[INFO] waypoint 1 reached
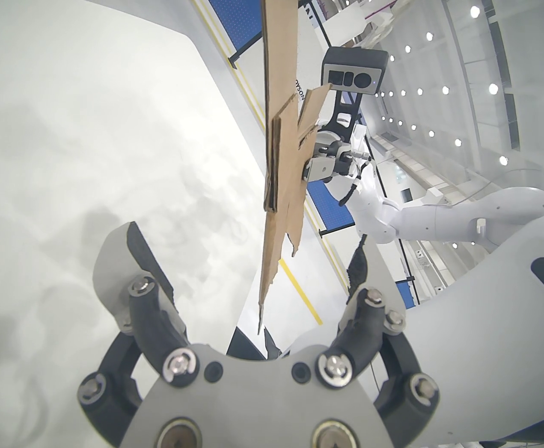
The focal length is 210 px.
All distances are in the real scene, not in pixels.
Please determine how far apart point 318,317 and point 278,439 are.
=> about 253 centimeters
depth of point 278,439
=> about 4 centimeters
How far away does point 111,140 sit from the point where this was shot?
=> about 26 centimeters
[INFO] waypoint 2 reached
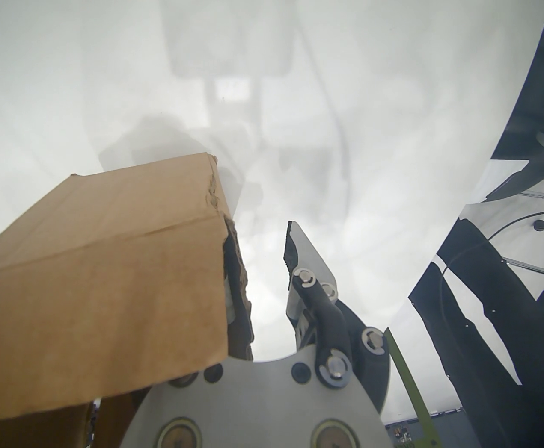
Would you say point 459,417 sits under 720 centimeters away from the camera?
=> yes
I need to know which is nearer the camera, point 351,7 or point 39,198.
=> point 351,7
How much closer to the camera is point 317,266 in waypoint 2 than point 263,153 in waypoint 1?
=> 251 centimeters
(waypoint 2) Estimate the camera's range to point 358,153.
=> about 15 centimeters
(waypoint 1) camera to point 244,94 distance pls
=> about 270 centimeters
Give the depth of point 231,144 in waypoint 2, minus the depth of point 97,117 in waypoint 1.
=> -12 centimeters
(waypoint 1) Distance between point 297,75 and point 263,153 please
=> about 102 centimeters
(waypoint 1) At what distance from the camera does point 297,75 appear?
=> about 249 centimeters
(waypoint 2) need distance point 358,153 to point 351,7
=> about 8 centimeters
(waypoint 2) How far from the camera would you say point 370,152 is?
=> about 15 centimeters
